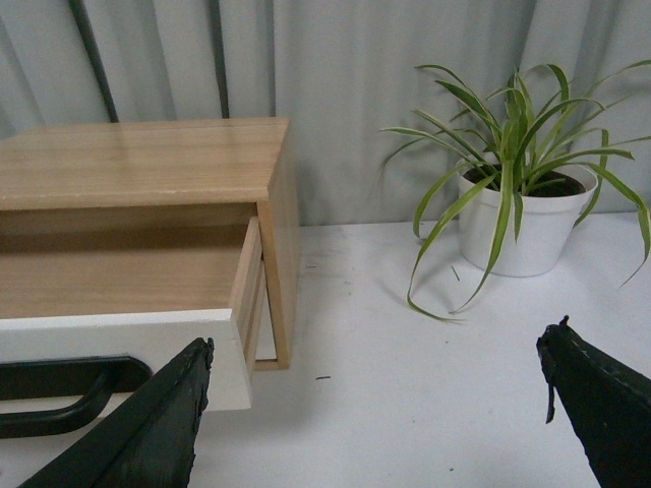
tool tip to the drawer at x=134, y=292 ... 32.5 cm
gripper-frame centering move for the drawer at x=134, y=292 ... left: 18.3 cm, then down: 14.9 cm
